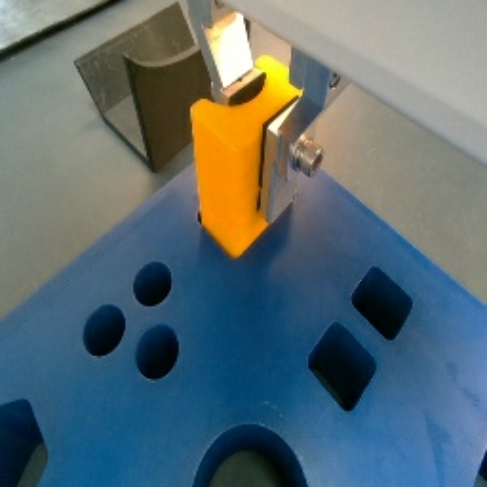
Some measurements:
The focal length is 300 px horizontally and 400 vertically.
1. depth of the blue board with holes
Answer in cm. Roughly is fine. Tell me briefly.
Looks like 15cm.
